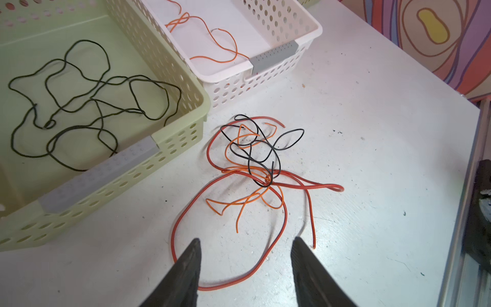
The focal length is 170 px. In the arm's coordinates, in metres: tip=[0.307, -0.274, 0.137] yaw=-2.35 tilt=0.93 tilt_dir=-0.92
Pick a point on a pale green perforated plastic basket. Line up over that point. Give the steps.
Pale green perforated plastic basket: at (48, 195)
Spot straight below the gripper: (226, 244)
Error right in the picture: about -0.131 m
Error up in the picture: about 0.032 m
Picture right, in the arm's axes = (cos(yaw), sin(yaw)) = (cos(-2.35), sin(-2.35)) = (-0.703, -0.711)
Picture up, in the arm's axes = (-sin(yaw), cos(yaw)) = (0.711, -0.703)
Move = error right * picture right + error up * picture up = -0.131 * (-0.703, -0.711) + 0.032 * (0.711, -0.703) = (0.115, 0.071) m
Goal = tip + move = (0.307, -0.274) + (0.115, 0.071) = (0.422, -0.203) m
Length of the move = sqrt(0.115^2 + 0.071^2) = 0.135 m
Already lined up (within 0.02 m)? 0.135 >= 0.02, so no
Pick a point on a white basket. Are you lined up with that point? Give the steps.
White basket: at (265, 23)
Spot straight below the gripper: (226, 244)
Error right in the picture: about 0.054 m
Error up in the picture: about 0.350 m
Picture right, in the arm's axes = (cos(yaw), sin(yaw)) = (cos(-2.35), sin(-2.35)) = (-0.703, -0.711)
Picture up, in the arm's axes = (-sin(yaw), cos(yaw)) = (0.711, -0.703)
Move = error right * picture right + error up * picture up = 0.054 * (-0.703, -0.711) + 0.350 * (0.711, -0.703) = (0.211, -0.284) m
Goal = tip + move = (0.307, -0.274) + (0.211, -0.284) = (0.518, -0.558) m
Length of the move = sqrt(0.211^2 + (-0.284)^2) = 0.354 m
Lined up (within 0.02 m)? 0.354 >= 0.02, so no
